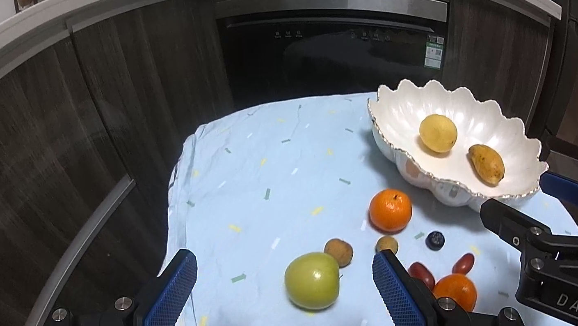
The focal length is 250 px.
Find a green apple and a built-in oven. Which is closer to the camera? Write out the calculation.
Green apple: pixel (313, 274), depth ≈ 18.0 cm
Built-in oven: pixel (300, 42), depth ≈ 55.9 cm
Compare the depths: 18.0 < 55.9
Answer: green apple
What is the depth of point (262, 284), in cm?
21.9
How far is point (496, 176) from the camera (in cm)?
24.6
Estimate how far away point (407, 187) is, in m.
0.293
